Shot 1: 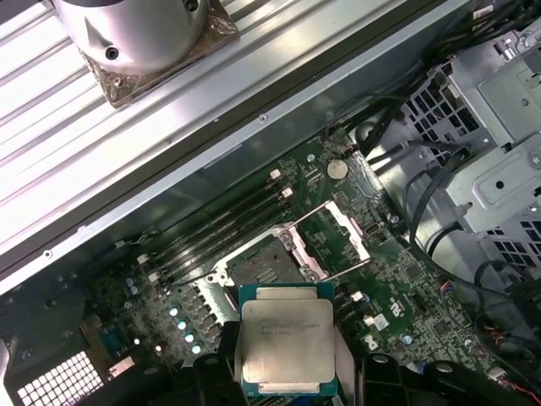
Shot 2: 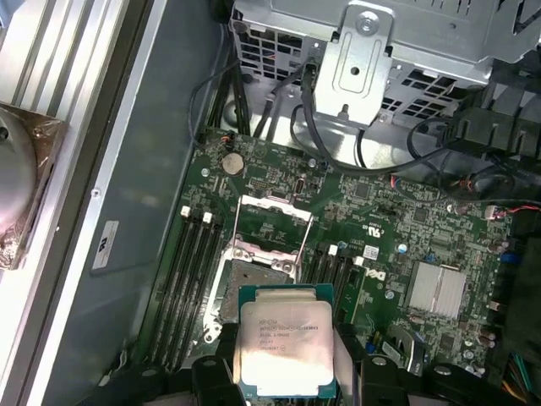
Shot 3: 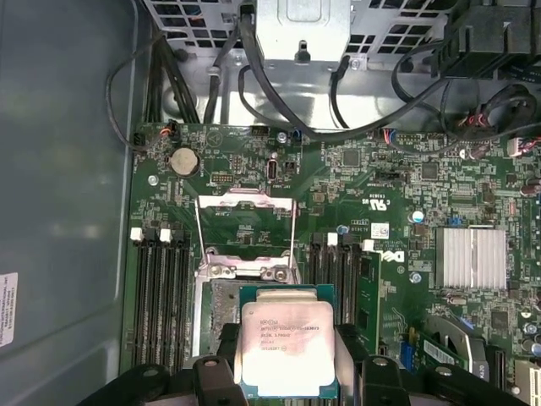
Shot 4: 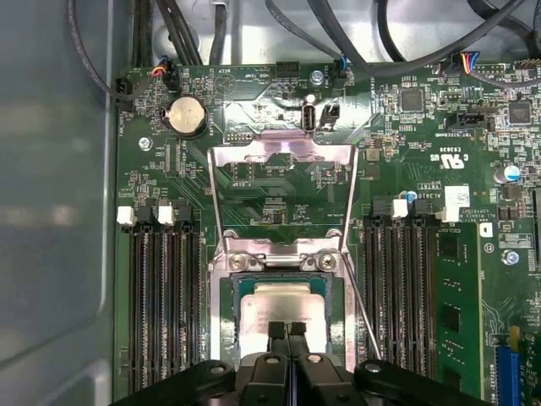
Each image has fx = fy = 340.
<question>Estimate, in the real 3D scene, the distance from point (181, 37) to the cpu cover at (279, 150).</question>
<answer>9.3 cm</answer>
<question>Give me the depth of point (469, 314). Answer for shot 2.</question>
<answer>30.3 cm</answer>
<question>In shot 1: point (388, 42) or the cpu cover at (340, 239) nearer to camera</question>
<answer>point (388, 42)</answer>
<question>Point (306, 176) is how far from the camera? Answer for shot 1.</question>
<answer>33.0 cm</answer>
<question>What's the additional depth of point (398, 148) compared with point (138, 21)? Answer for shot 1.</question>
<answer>5.2 cm</answer>
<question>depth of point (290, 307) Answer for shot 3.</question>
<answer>15.8 cm</answer>
